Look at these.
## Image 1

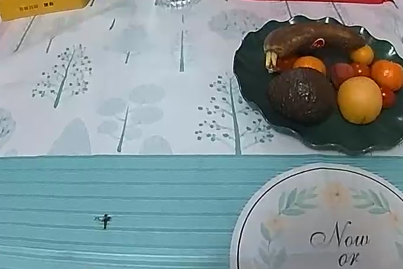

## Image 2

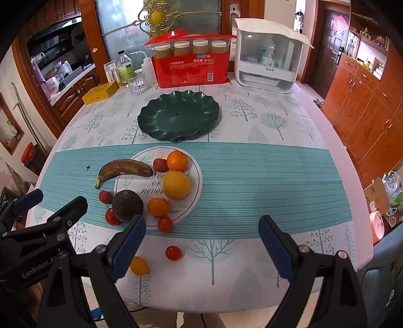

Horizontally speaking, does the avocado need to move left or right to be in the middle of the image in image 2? Right
